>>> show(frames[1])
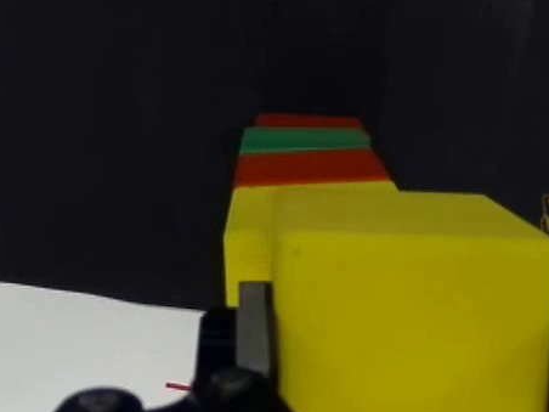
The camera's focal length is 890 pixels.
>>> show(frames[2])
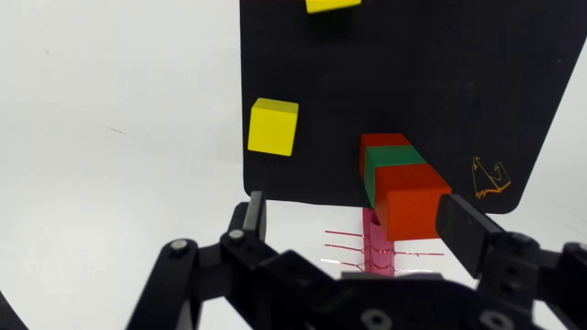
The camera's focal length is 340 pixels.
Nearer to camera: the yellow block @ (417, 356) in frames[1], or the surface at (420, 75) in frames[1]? the yellow block @ (417, 356) in frames[1]
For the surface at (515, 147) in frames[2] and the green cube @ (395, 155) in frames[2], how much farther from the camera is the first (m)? 0.077 meters
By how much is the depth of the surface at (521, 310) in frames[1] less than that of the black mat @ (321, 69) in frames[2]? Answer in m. 0.220 meters
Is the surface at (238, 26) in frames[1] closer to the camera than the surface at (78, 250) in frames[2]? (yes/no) yes
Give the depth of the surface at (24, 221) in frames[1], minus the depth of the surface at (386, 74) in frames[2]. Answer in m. 0.061 meters
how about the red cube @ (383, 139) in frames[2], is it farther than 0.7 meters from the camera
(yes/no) no
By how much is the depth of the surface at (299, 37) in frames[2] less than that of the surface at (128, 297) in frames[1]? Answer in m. 0.082 meters
